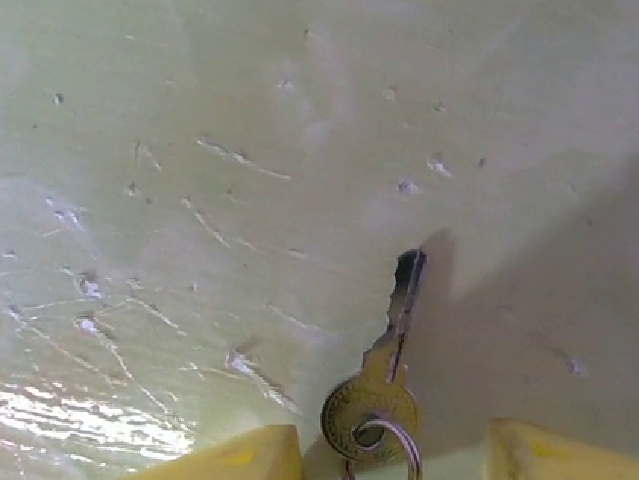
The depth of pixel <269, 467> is 78 mm.
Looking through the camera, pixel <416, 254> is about 94 mm away.
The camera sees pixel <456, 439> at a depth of 95 mm.
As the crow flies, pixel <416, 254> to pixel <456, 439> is 31 mm.
